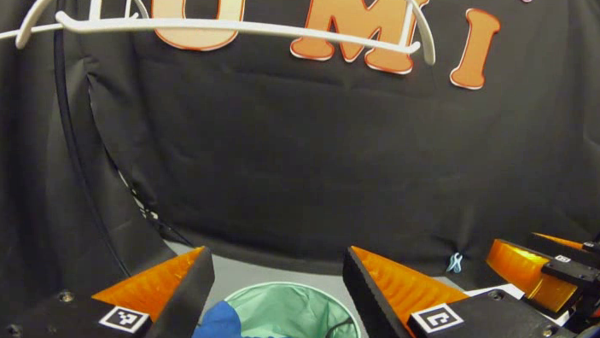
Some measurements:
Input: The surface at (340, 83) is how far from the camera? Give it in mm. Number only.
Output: 689
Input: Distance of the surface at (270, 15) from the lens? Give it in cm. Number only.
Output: 57.4
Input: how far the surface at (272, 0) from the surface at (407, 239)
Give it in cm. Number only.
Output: 108.3
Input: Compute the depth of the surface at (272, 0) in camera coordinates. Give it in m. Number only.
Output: 0.548
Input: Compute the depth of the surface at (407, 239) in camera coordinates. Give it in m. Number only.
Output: 1.054
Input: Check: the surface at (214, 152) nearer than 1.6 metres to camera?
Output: Yes.
